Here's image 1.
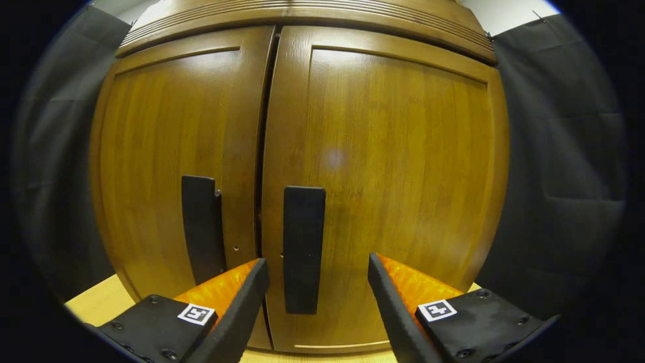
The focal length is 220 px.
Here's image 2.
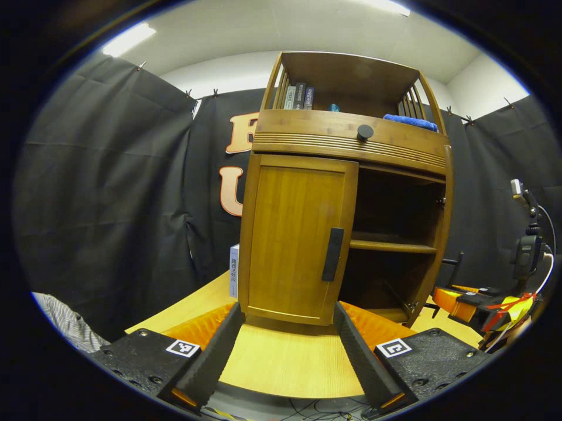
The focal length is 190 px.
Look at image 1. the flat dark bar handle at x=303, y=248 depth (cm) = 15.9
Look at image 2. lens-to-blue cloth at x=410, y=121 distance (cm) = 38.7
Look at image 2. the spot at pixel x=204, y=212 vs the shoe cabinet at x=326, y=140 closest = shoe cabinet at x=326, y=140
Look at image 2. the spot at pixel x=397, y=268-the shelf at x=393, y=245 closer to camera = shelf at x=393, y=245
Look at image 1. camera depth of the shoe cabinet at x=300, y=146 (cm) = 18.2
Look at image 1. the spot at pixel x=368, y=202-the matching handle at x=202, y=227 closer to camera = matching handle at x=202, y=227
